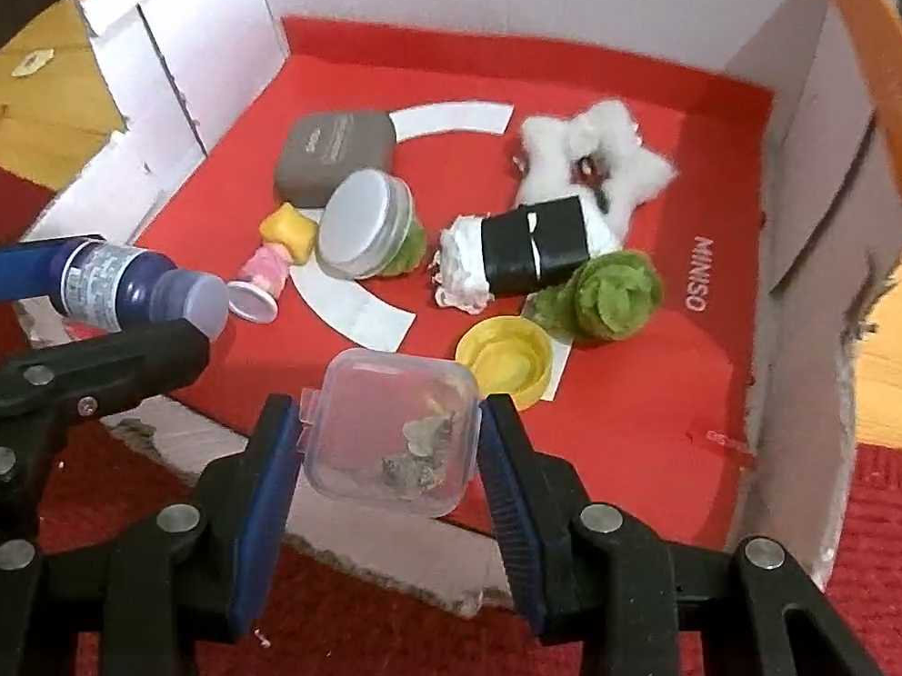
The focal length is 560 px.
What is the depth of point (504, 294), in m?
0.188
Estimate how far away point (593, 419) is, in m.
0.159
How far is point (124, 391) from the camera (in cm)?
11.7
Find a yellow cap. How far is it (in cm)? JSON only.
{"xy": [504, 362], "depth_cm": 17.3}
